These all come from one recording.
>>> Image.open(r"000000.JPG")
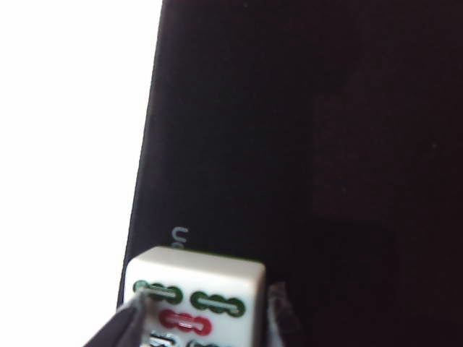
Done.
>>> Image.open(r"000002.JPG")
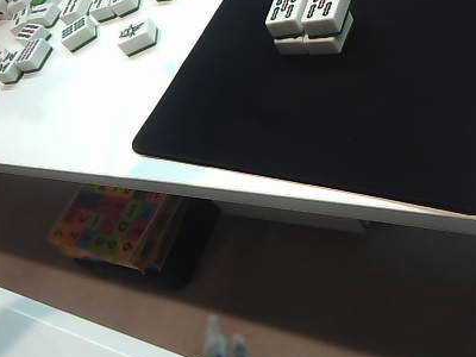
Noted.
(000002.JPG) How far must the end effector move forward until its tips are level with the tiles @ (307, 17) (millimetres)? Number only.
409
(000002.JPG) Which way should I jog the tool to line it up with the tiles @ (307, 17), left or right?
right
